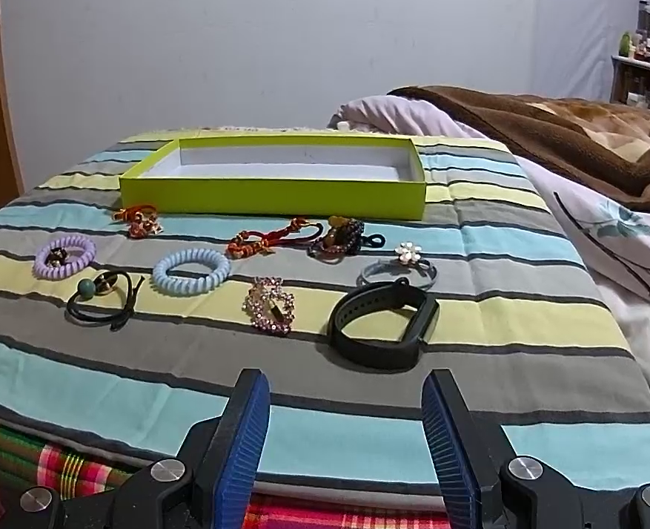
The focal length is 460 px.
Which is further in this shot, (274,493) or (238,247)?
(238,247)

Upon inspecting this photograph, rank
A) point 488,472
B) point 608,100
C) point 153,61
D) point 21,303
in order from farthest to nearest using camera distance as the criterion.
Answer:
point 608,100, point 153,61, point 21,303, point 488,472

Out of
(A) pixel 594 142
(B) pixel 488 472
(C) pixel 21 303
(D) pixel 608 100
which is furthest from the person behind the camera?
(D) pixel 608 100

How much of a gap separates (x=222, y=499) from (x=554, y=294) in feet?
0.879

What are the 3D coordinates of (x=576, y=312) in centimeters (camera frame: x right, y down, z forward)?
(16.0, 3.1, 25.8)

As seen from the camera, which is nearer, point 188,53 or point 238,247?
point 238,247

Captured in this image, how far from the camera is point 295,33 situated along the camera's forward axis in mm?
1405

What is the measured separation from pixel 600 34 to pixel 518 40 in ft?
2.120

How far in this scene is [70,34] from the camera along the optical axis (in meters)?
1.143

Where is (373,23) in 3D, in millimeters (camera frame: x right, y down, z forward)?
(169, -867, 1473)

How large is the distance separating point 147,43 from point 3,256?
1189 mm

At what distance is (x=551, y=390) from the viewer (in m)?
0.202

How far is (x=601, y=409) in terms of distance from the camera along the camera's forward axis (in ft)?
0.615

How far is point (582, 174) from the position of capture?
65.9cm

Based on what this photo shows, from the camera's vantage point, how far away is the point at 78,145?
4.345 feet

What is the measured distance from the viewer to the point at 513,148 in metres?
0.738

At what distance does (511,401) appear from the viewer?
0.199 m

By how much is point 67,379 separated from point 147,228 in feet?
0.580

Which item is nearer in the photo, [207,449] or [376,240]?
[207,449]

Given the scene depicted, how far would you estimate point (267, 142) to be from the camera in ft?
1.678

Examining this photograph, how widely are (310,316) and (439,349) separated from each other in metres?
0.077

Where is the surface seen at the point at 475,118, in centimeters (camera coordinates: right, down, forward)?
(27.8, -27.2, 78.5)

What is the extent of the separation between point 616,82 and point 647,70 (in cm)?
22.3
